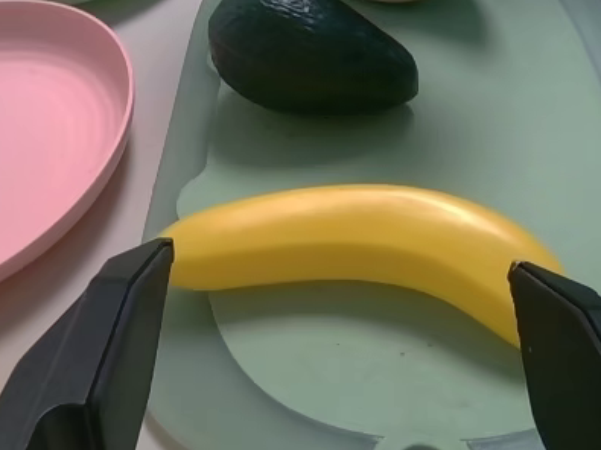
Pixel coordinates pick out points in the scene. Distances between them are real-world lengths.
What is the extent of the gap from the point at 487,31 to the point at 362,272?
6.34 inches

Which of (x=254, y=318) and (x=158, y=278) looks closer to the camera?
(x=158, y=278)

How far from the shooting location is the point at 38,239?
0.22 metres

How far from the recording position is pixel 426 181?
0.24 m

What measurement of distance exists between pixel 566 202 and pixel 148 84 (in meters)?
0.20

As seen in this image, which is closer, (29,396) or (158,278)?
(29,396)

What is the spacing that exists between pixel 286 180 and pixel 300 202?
2.05 inches

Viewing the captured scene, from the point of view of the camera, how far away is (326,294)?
21.1 centimetres

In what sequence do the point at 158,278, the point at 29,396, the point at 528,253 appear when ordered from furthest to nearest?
the point at 528,253, the point at 158,278, the point at 29,396

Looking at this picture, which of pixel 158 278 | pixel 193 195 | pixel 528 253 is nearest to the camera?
pixel 158 278

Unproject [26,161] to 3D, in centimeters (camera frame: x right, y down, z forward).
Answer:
(-12.6, -2.9, 27.3)

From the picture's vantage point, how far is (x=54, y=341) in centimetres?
8.6

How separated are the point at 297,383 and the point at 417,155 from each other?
11.1 cm

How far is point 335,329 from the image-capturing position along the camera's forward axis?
203mm

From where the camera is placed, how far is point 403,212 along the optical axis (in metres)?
0.20

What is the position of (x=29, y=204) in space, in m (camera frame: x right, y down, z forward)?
(-0.117, -0.009, 0.257)

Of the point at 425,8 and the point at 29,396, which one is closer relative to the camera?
the point at 29,396

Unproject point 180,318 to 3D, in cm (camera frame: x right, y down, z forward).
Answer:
(-4.4, 3.4, 21.5)

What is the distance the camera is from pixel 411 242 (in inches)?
7.51

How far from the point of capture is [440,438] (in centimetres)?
17.6

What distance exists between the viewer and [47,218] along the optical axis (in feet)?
0.82

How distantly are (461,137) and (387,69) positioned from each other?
0.04m
